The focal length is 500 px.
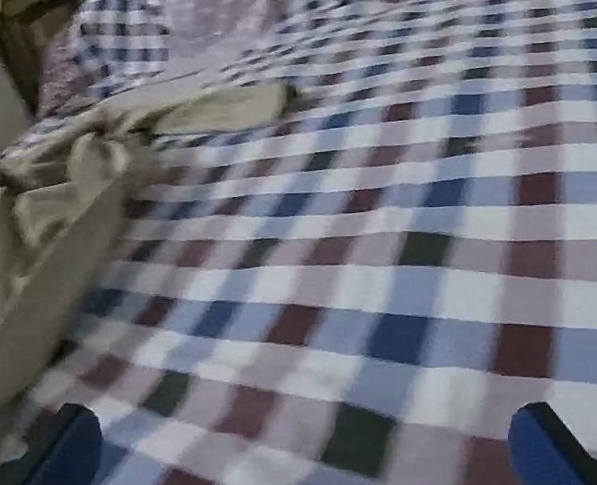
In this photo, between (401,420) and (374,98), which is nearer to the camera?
(401,420)

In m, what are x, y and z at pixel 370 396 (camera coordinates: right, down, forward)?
(0.026, 0.056, 0.176)

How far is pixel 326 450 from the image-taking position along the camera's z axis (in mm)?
163

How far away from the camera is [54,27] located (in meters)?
1.260

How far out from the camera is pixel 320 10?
0.653 meters

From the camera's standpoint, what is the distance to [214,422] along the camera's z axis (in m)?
0.192

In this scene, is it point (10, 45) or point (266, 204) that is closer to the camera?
point (266, 204)

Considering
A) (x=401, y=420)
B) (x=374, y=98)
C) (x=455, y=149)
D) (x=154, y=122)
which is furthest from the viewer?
(x=154, y=122)

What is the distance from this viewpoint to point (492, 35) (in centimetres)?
40.2

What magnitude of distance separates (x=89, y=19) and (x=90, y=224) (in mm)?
685

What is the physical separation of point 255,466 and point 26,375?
6.55 inches

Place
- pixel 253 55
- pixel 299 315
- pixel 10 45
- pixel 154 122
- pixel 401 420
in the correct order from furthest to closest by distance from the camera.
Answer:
pixel 10 45 → pixel 253 55 → pixel 154 122 → pixel 299 315 → pixel 401 420

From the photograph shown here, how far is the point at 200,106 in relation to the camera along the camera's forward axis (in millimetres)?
485

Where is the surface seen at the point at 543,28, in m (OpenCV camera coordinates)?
(0.216, -0.192, 0.376)

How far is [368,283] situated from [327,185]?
0.105 meters

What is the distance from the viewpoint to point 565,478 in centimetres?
7.6

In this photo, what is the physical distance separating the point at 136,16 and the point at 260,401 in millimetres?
819

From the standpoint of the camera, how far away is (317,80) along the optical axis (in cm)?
47.0

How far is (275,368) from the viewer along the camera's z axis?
0.204 meters

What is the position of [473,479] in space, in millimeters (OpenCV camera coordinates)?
(55, 74, 138)

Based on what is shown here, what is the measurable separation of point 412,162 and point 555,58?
0.527 ft

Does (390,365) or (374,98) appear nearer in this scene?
(390,365)

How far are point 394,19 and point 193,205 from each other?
338mm
